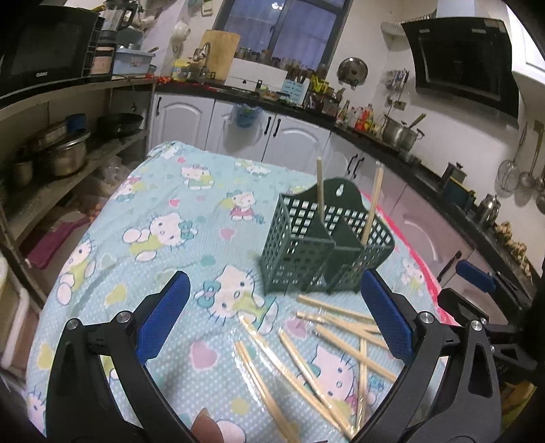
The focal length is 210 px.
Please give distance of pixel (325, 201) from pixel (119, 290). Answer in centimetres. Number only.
30.9
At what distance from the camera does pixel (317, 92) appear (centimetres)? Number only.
159.1
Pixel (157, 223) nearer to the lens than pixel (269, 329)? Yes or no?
No
